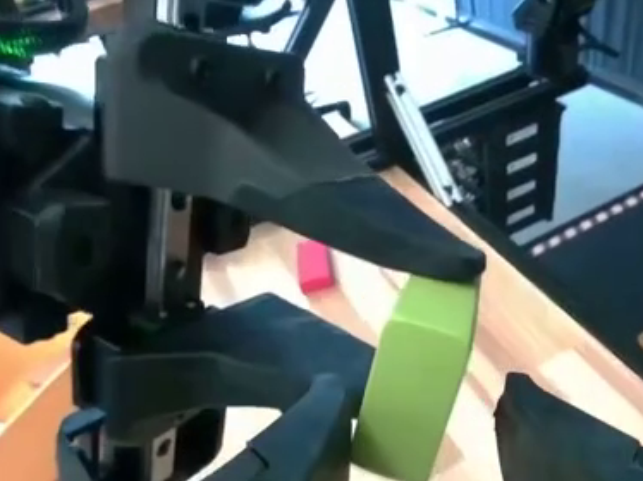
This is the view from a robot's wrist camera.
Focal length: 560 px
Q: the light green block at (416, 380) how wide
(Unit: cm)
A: 1.5 cm
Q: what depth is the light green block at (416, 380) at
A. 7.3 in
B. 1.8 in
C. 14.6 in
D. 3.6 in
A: D
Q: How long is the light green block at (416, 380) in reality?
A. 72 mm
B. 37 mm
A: B
